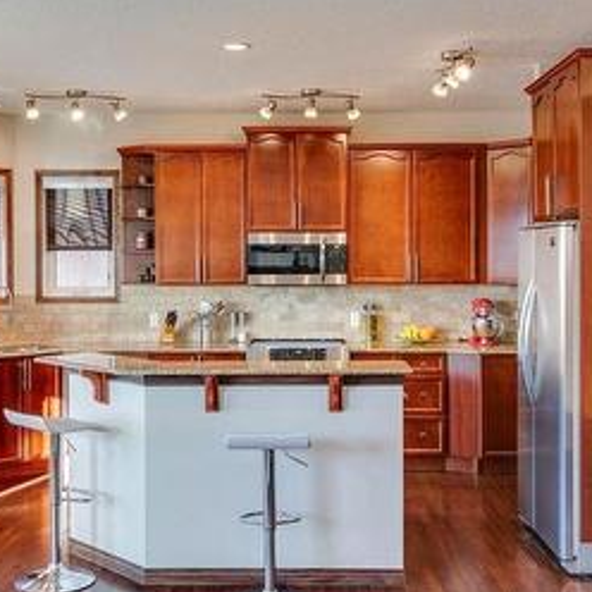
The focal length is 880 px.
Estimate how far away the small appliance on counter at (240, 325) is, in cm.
730.1
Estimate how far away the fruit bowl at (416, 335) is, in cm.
710.9
